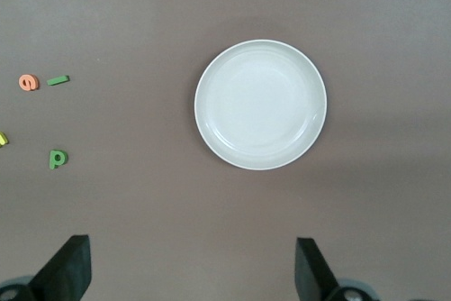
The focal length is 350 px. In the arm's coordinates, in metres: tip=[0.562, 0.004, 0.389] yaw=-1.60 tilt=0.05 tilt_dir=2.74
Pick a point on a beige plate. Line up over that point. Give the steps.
Beige plate: pixel (259, 104)
Spot straight below the gripper: (214, 116)
Offset right in the image ≈ 0.070 m
Offset up in the image ≈ 0.018 m
Image right, in the arm's axes = (cos(yaw), sin(yaw)) = (cos(-1.60), sin(-1.60)) = (-0.029, -1.000)
Image up, in the arm's axes = (-sin(yaw), cos(yaw)) = (1.000, -0.029)
Move = offset right * image right + offset up * image up = 0.070 * (-0.029, -1.000) + 0.018 * (1.000, -0.029) = (0.016, -0.071) m
New position = tip + move = (0.562, 0.004) + (0.016, -0.071) = (0.578, -0.067) m
Distance to move = sqrt(0.016^2 + (-0.071)^2) = 0.073 m
Lined up to begin with (within 0.02 m)? 0.073 >= 0.02, so no
